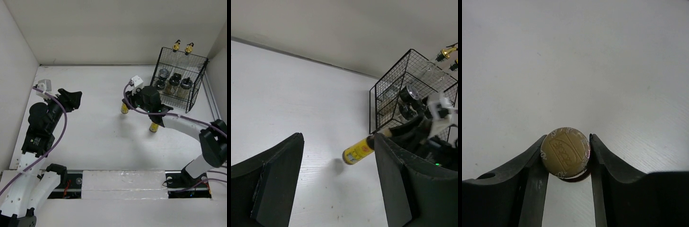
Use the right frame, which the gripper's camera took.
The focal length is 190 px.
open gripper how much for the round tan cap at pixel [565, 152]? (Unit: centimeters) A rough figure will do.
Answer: 3
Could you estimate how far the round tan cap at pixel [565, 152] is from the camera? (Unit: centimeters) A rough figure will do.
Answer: 11
